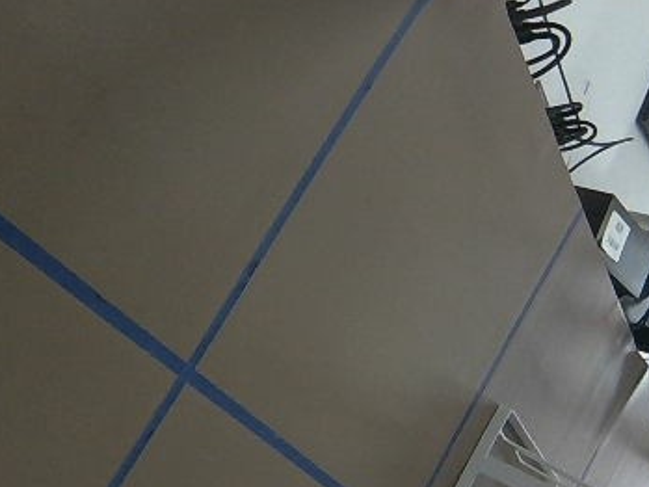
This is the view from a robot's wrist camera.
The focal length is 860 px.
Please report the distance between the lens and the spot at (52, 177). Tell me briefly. 17.2 inches.
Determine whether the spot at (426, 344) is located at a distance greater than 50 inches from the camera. No.
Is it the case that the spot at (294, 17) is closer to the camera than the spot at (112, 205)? No.
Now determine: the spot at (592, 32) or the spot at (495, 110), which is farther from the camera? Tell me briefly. The spot at (592, 32), it's more distant.
